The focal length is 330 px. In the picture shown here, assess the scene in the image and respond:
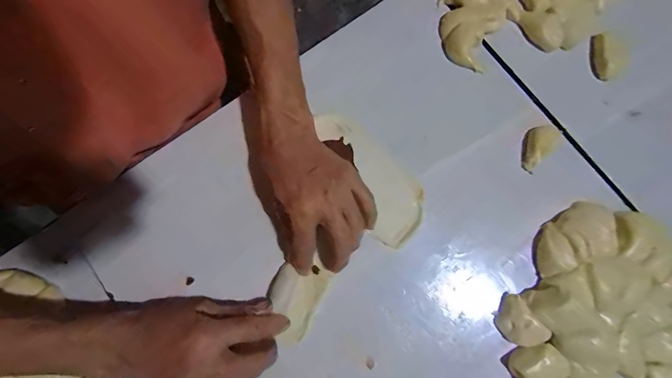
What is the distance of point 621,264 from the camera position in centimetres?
33.4

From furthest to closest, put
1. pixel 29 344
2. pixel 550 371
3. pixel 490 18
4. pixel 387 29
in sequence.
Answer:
pixel 387 29, pixel 490 18, pixel 550 371, pixel 29 344

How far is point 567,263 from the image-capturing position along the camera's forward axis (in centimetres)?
34.2

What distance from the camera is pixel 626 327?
1.079 ft

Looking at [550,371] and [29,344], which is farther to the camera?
[550,371]

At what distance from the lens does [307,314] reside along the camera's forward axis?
1.097ft

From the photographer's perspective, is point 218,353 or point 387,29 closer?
point 218,353

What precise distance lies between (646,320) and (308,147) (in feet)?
1.24

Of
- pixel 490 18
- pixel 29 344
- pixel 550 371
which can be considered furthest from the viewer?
pixel 490 18

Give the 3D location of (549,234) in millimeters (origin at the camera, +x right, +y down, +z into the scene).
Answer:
(228, 49, 354)

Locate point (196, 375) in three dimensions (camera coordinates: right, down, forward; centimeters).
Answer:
(-11.2, 14.9, 26.5)

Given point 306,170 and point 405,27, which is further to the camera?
point 405,27

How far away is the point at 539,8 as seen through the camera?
404 millimetres

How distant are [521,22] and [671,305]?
1.143ft

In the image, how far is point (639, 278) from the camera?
333mm

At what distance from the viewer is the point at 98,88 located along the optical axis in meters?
0.27

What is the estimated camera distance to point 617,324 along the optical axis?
0.33 metres

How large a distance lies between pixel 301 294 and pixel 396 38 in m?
0.34

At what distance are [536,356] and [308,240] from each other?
0.827 feet

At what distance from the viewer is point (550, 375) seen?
31.8 centimetres

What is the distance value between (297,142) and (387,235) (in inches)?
5.50

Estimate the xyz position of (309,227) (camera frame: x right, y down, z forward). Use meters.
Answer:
(-0.024, 0.034, 0.291)

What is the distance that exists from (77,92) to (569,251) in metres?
0.47
